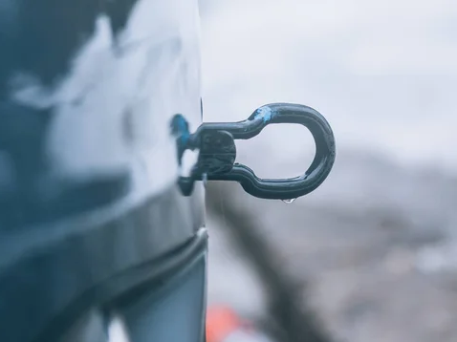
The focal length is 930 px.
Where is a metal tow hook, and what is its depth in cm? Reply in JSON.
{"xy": [250, 128], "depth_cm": 73.2}
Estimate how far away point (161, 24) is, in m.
0.69
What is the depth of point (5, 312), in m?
0.64
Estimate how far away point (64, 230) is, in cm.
65.0
